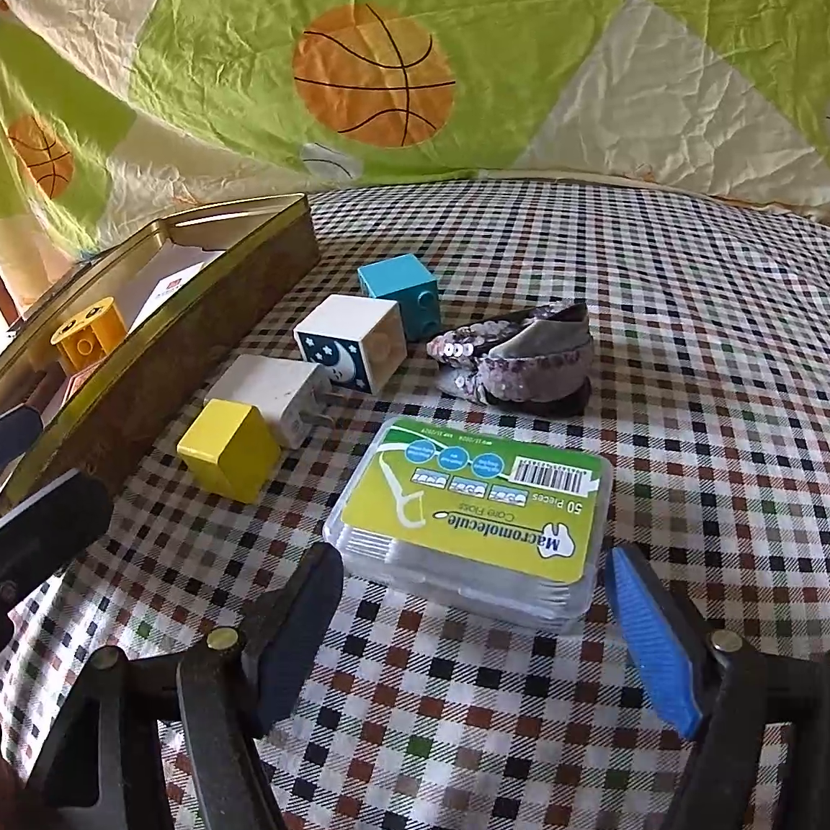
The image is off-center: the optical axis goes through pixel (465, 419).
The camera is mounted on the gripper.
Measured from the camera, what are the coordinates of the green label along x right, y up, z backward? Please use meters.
(0.005, -0.019, -0.122)
